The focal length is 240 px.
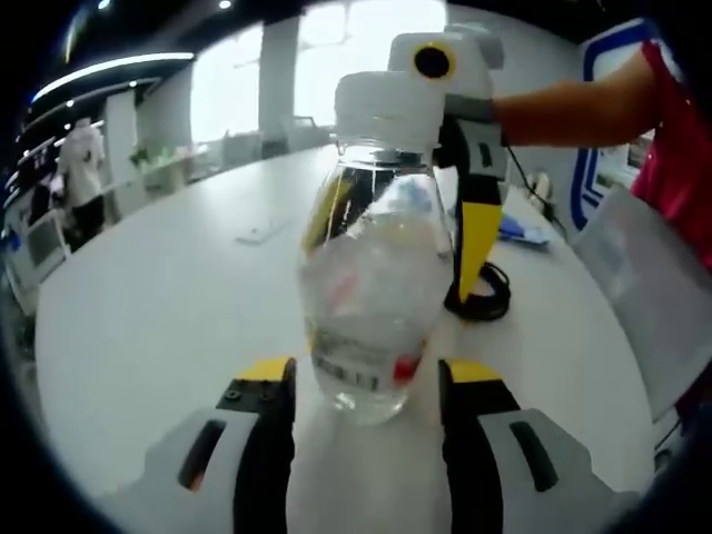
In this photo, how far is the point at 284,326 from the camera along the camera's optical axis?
197 millimetres

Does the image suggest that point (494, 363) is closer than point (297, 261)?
Yes

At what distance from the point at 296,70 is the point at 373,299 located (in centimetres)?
321.8

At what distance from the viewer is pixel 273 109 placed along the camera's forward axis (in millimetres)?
2447

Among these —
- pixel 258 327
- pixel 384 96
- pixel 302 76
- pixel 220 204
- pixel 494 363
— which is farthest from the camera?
pixel 302 76

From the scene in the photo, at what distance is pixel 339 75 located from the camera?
2.039 metres

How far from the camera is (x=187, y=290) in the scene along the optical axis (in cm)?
22.1

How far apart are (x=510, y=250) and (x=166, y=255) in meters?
0.565

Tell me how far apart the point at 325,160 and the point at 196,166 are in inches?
96.27

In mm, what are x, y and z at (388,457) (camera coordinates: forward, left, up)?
(108, -14, -120)

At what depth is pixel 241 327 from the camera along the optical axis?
0.190 meters

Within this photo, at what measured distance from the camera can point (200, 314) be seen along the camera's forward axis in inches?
7.67

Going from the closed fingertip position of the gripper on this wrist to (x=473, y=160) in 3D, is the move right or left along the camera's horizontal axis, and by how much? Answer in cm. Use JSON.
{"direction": "right", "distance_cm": 6.4}

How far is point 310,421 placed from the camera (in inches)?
5.01

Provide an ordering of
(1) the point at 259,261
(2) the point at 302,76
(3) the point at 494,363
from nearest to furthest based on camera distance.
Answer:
1. (3) the point at 494,363
2. (1) the point at 259,261
3. (2) the point at 302,76

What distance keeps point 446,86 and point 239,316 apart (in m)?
0.253

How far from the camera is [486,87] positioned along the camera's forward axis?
4.23 inches

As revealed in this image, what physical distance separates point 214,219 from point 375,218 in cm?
45.2

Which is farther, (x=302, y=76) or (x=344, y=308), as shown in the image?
(x=302, y=76)

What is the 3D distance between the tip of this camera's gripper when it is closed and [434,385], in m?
0.075

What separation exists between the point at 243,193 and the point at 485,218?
1.959 feet

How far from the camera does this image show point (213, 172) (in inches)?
78.09

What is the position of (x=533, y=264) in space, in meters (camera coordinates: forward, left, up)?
(0.312, -0.271, -0.004)

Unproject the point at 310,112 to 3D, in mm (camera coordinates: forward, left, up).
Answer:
(2372, 650, 1779)

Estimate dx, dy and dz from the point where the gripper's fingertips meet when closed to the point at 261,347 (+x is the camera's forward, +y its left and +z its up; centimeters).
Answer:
(5.0, 8.3, -2.1)

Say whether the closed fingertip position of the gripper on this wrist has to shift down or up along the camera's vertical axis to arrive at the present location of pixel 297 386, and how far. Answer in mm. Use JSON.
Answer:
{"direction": "down", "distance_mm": 39}

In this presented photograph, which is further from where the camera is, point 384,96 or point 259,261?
point 259,261
